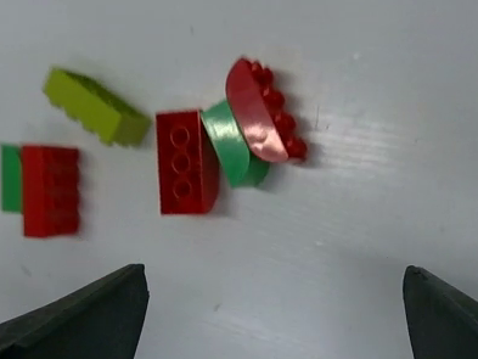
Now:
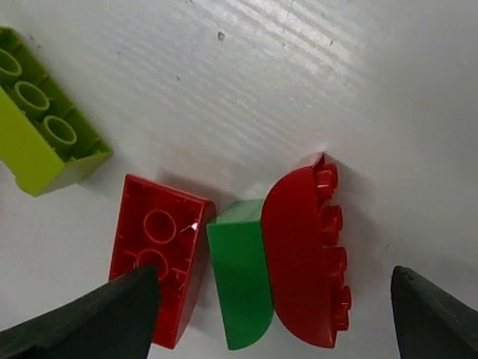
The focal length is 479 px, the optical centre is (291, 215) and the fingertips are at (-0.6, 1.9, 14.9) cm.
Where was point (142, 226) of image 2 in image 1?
[170, 140]
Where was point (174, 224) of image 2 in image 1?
[187, 131]
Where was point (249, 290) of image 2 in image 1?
[232, 141]
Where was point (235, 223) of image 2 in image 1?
[214, 104]
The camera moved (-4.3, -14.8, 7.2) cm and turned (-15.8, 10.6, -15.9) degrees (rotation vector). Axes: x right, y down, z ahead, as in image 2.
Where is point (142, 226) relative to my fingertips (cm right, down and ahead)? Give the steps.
Match in image 1: (170, 140)
Lens distortion: small
Corrected for the turn = (170, 140) rotated by (15.8, -10.6, 15.9) degrees = (103, -65)
Shift in y = -65 - 226 = -291 px
Pixels from centre = -65 - 215 = -280 px
Depth = (focal length * move down - pixels from centre * move ahead) / shift = (479 * (-14.8) - (-280) * 7.2) / (-291) = (-7089.2 - (-2016)) / (-291) = -5073.2 / (-291) = 17.4 cm
Right of the camera = (x - centre x) * depth / focal length = (142 - 291) * 17.4 / 479 = -5.4 cm
Down from the camera = (y - centre y) * depth / focal length = (226 - 215) * 17.4 / 479 = 0.4 cm
Offset = (right, down, depth) - fingertips = (-5.4, 0.4, 17.4) - (-0.6, 1.9, 14.9) = (-4.8, -1.5, 2.5) cm
Between the fingers? no
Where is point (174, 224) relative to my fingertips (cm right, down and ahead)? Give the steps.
Match in image 1: (187, 131)
Lens distortion: small
Corrected for the turn = (187, 131) rotated by (15.8, -10.6, 15.9) degrees = (126, -69)
Shift in y = -69 - 224 = -293 px
Pixels from centre = -69 - 215 = -284 px
Depth = (focal length * move down - pixels from centre * move ahead) / shift = (479 * (-14.8) - (-284) * 7.2) / (-293) = (-7089.2 - (-2044.8)) / (-293) = -5044.4 / (-293) = 17.2 cm
Right of the camera = (x - centre x) * depth / focal length = (174 - 291) * 17.2 / 479 = -4.2 cm
Down from the camera = (y - centre y) * depth / focal length = (224 - 215) * 17.2 / 479 = 0.3 cm
Offset = (right, down, depth) - fingertips = (-4.2, 0.3, 17.2) - (-0.6, 1.9, 14.9) = (-3.6, -1.6, 2.3) cm
Between the fingers? no
